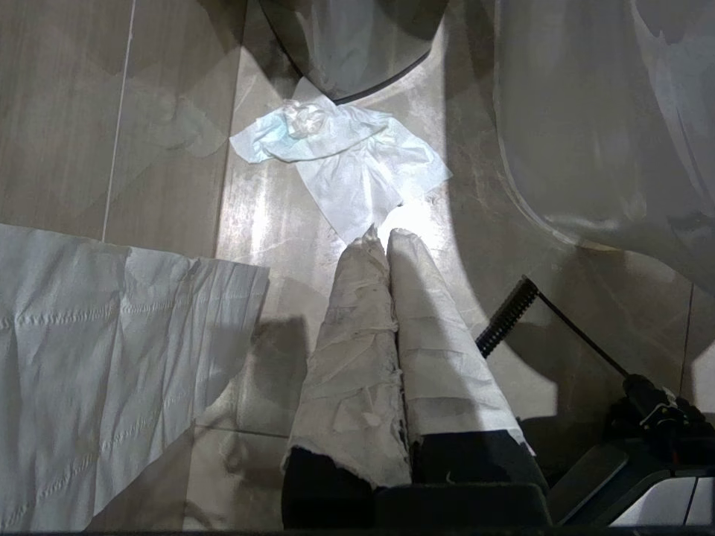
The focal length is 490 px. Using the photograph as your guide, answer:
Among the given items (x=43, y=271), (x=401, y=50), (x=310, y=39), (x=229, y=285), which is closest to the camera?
(x=43, y=271)

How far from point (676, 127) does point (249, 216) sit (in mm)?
485

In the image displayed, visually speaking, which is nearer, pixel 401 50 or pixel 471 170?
pixel 401 50

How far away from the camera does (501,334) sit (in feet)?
2.097

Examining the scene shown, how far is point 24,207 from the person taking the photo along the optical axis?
0.858 feet

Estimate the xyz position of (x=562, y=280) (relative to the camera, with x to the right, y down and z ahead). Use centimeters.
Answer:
(27.3, 1.7, 64.8)

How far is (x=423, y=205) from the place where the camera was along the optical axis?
25.43 inches

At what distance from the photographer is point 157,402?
0.242 meters

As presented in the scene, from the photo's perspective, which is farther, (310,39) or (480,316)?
(480,316)

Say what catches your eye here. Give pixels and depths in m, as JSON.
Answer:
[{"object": "large paper sheet", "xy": [10, 334], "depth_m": 0.128}]

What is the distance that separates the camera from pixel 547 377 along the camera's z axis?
643 millimetres

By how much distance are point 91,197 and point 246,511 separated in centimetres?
48.6

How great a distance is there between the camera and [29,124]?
25.9 centimetres

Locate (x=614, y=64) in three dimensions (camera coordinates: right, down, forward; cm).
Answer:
(17.5, -13.9, 33.2)

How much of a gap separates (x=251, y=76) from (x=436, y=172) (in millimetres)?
286

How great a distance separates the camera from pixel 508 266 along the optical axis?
2.121ft

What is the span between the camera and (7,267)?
0.124 meters

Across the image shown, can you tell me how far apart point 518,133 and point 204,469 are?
1.939 feet
